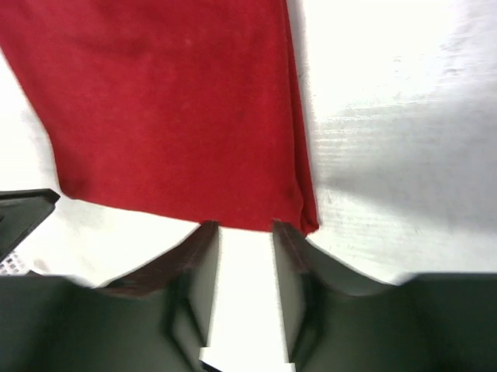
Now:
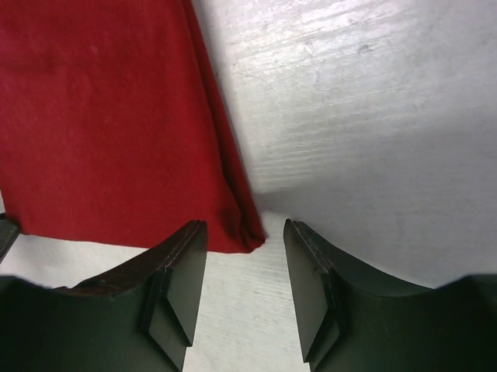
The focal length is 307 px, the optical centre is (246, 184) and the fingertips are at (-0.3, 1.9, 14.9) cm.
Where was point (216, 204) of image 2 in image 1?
[282, 193]
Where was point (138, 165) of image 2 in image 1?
[206, 148]
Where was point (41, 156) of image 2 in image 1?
[102, 130]
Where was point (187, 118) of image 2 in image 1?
[267, 113]
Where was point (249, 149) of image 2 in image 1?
[318, 145]
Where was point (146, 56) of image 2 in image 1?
[239, 54]
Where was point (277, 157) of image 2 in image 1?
[345, 156]
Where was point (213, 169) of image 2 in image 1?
[283, 160]
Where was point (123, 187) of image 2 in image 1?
[189, 168]
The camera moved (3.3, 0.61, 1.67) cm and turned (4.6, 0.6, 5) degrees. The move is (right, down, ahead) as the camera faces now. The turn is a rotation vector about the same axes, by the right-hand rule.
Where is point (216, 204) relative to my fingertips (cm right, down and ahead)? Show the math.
In image 1: (282, 193)
Lens distortion: small
Without the rotation = (282, 193) rotated by (-4.6, -0.6, -5) degrees = (281, 215)
Shift in x = 281 - 216 = 65 px
Pixels from centre = 281 - 246 = 35 px
Depth = (focal length × move right - pixels from centre × move ahead) / shift = (307 × 3.3 - 35 × 1.67) / 65 = (1013.1 - 58.45) / 65 = 954.65 / 65 = 14.7 cm
Right of the camera = (x - centre x) × depth / focal length = (216 - 246) × 14.7 / 307 = -1.4 cm
Down from the camera = (y - centre y) × depth / focal length = (204 - 184) × 14.7 / 307 = 1.0 cm
Offset = (right, down, depth) - fingertips = (-1.4, 1.0, 14.7) - (-0.3, 1.9, 14.9) = (-1.1, -0.9, -0.2) cm
Would the fingertips close on that exact spot? yes
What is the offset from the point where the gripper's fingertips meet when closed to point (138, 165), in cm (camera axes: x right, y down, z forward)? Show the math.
In image 1: (206, 148)
Lens distortion: small
Without the rotation = (206, 148) rotated by (-4.6, -0.6, -5) degrees = (201, 176)
Shift in x = 201 - 138 = 63 px
Pixels from centre = 201 - 246 = -45 px
Depth = (focal length × move right - pixels from centre × move ahead) / shift = (307 × 3.3 - (-45) × 1.67) / 63 = (1013.1 - (-75.15)) / 63 = 1088.25 / 63 = 17.3 cm
Right of the camera = (x - centre x) × depth / focal length = (138 - 246) × 17.3 / 307 = -6.1 cm
Down from the camera = (y - centre y) × depth / focal length = (165 - 184) × 17.3 / 307 = -1.1 cm
Offset = (right, down, depth) - fingertips = (-6.1, -1.1, 17.3) - (-0.3, 1.9, 14.9) = (-5.8, -3.0, 2.4) cm
Would the fingertips close on that exact spot? no
